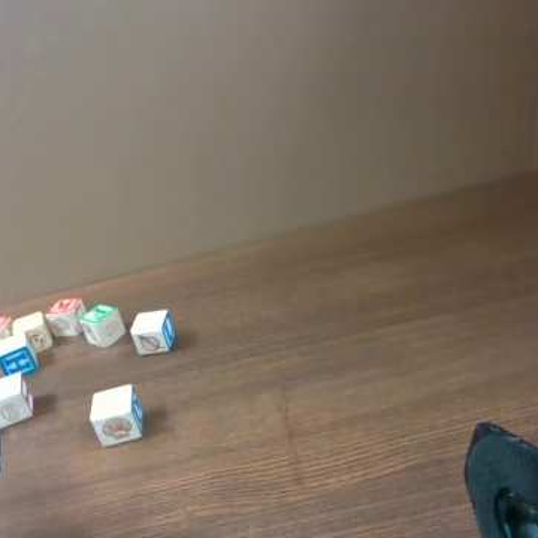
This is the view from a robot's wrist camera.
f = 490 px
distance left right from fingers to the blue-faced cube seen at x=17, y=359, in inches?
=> Left: 8.2 inches
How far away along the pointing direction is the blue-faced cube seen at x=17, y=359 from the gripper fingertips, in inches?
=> 12.3 inches
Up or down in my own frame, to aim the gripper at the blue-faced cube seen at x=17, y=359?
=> Down
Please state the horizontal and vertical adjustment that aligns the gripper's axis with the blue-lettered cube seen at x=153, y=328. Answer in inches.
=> Left: 3.0 inches; down: 6.4 inches
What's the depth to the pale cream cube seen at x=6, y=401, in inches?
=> 15.5 inches
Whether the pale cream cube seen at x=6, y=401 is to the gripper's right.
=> No
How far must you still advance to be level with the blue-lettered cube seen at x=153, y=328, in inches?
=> 12.2 inches
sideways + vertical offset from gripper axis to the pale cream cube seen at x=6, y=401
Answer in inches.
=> Left: 7.3 inches; down: 7.6 inches
